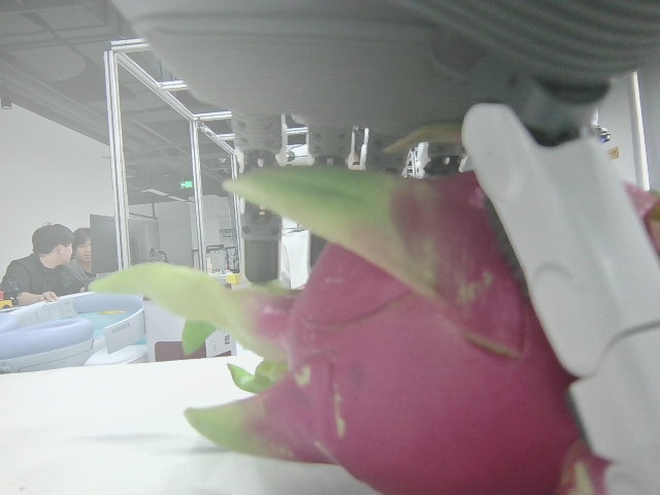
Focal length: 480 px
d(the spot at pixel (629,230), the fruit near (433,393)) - 4.5 centimetres.
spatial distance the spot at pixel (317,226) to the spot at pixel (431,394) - 4.1 centimetres.
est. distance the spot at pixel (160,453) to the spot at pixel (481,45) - 19.4 centimetres.
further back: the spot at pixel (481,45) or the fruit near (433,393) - The fruit near (433,393).
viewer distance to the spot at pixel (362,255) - 10.1 centimetres.
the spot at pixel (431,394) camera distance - 9.1 centimetres.
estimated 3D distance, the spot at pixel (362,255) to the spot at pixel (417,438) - 3.7 centimetres.
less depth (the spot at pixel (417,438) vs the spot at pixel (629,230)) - The spot at pixel (629,230).
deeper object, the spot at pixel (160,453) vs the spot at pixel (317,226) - The spot at pixel (160,453).
